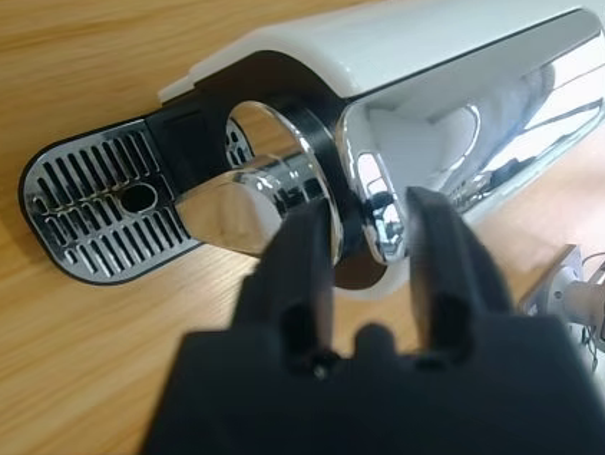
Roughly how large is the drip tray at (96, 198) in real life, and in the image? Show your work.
Real size ≈ 8.5 cm
Edge pixels: (70, 138), (135, 278)
Size in the image = √((135 - 70)² + (278 - 138)²) = 154 px
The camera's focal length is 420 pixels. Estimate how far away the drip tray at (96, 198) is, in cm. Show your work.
Distance = focal length × real size / size in the image = 420 × 8.5 / 154 = 23.2 cm
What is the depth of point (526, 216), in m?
0.60
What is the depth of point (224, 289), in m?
0.32
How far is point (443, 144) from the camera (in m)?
0.14
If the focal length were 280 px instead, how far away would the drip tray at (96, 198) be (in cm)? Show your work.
Distance = focal length × real size / size in the image = 280 × 8.5 / 154 = 15.5 cm
